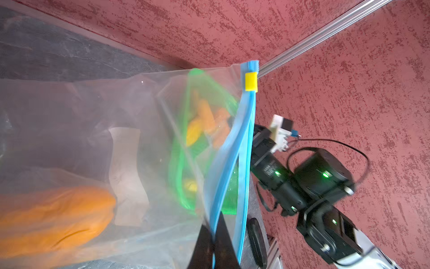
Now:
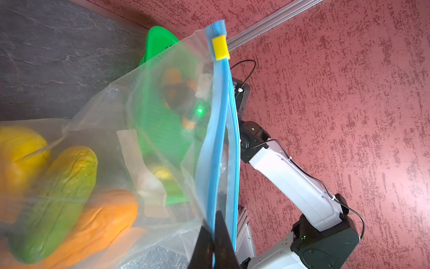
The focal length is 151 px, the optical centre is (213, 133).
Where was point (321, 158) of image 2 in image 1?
[360, 182]
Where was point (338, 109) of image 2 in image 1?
[371, 129]
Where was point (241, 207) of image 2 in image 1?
[271, 237]
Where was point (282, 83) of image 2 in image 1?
[306, 106]
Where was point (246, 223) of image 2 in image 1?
[277, 257]
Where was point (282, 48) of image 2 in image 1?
[303, 75]
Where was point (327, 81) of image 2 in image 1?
[355, 102]
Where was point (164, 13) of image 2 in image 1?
[199, 56]
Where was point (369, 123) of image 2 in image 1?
[413, 143]
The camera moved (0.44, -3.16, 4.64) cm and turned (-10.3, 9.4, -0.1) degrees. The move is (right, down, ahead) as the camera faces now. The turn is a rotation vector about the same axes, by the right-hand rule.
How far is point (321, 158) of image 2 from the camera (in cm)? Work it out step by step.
Match in image 1: (360, 182)
Lens distortion: small
With the camera's turn undone = (360, 182) rotated by (10.3, -9.4, 0.1) degrees = (314, 149)
Shift in y = 149 - 158 = -9 px, too small to triangulate
Estimated depth ≈ 57.6 cm
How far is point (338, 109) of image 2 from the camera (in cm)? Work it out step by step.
Match in image 1: (371, 129)
Lens distortion: small
With the camera's turn undone = (371, 129) rotated by (10.3, -9.4, 0.1) degrees = (329, 104)
Shift in x = 329 - 338 = -9 px, too small to triangulate
Estimated depth ≈ 53.1 cm
